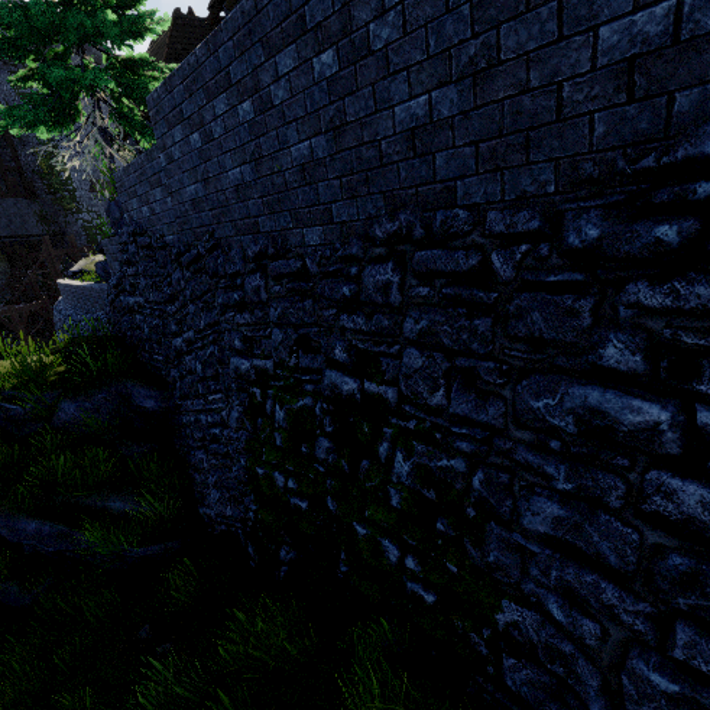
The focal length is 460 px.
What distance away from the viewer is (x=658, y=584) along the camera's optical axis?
7.66 feet

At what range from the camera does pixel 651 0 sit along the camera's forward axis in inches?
87.6

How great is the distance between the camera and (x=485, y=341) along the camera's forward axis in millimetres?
3208

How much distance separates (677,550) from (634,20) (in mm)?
2614

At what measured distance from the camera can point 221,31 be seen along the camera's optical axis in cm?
519

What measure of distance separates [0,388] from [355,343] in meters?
8.94

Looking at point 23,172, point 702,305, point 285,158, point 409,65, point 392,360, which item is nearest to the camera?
point 702,305

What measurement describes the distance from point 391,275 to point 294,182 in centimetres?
171

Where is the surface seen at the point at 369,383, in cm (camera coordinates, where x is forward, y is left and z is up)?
(431, -14, -29)

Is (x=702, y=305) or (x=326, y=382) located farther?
(x=326, y=382)

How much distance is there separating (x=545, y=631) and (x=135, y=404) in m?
8.57

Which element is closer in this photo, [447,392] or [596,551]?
[596,551]

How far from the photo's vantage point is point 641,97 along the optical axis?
233cm

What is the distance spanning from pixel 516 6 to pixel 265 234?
11.5 ft

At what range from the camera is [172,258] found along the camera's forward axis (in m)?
8.19

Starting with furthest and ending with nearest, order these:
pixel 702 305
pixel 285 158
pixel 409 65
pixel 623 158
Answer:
pixel 285 158 > pixel 409 65 > pixel 623 158 > pixel 702 305

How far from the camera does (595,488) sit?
8.64 ft

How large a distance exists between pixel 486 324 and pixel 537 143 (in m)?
1.10

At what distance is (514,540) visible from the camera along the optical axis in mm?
3107

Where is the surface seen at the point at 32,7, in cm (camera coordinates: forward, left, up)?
(1049, 661, 707)

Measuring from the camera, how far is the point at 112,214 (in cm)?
1214

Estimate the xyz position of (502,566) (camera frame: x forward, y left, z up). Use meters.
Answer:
(3.16, -1.06, -1.52)

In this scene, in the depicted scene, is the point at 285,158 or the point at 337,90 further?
the point at 285,158
